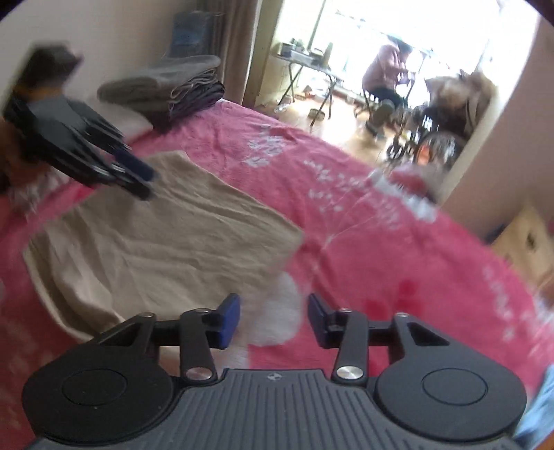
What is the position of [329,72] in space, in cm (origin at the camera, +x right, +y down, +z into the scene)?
(39.5, -122.4, 158.2)

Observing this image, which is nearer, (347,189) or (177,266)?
(177,266)

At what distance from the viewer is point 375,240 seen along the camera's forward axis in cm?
37.9

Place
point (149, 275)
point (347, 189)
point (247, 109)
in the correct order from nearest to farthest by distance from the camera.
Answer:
1. point (149, 275)
2. point (347, 189)
3. point (247, 109)

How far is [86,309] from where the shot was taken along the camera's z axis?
0.172 metres

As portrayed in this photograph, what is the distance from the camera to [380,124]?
1.796 metres

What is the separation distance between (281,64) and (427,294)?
1.970m

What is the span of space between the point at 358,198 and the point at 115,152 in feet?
1.252

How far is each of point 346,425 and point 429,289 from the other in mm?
377

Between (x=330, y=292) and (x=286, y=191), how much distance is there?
0.175 metres

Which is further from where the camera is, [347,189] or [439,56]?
[439,56]

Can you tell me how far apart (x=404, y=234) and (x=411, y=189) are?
123.1 centimetres

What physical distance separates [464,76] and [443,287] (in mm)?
1623

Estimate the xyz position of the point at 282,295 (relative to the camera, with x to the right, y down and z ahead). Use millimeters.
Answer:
(7, 62, 282)

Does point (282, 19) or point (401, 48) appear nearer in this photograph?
point (282, 19)

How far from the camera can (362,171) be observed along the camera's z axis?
505 millimetres

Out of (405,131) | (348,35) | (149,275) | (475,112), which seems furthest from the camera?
(348,35)

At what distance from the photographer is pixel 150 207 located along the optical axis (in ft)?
0.861

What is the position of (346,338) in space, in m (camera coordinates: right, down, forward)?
(0.022, 0.031, 0.074)

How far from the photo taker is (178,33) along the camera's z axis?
3.450ft

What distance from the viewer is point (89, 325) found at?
6.90 inches

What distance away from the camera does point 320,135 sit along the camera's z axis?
1.826m

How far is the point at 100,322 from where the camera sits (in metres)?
0.173
